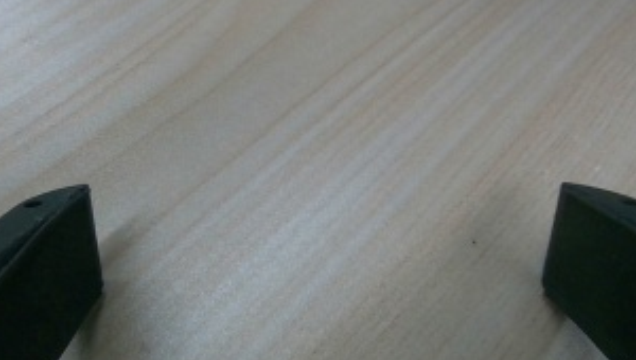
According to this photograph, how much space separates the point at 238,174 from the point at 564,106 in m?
0.11

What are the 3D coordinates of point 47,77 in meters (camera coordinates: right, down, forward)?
(-0.089, -0.034, 0.143)

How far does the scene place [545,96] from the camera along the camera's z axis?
0.15m

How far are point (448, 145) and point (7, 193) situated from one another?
0.13 meters

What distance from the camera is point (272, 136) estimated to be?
141 mm

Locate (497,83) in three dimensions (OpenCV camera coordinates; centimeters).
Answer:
(5.9, -3.2, 15.5)

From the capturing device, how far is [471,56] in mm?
160

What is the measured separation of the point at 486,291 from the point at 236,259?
6.7 centimetres

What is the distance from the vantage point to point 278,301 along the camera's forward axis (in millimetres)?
120

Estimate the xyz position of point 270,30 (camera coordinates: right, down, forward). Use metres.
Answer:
(-0.017, -0.052, 0.158)

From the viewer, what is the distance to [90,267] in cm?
8.8

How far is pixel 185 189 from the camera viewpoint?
0.430ft

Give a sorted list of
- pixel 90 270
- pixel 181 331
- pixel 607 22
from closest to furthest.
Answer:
pixel 90 270, pixel 181 331, pixel 607 22

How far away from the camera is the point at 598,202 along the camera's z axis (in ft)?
0.28

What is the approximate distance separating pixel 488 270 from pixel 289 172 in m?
0.06

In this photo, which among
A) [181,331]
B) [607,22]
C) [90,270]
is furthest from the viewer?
[607,22]

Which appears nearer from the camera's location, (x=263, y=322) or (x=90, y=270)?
(x=90, y=270)

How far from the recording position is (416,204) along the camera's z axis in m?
0.14

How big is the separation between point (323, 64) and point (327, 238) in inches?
2.36

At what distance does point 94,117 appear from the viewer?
0.455 feet

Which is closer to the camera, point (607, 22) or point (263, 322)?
point (263, 322)

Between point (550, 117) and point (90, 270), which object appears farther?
point (550, 117)

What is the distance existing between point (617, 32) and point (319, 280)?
140 millimetres
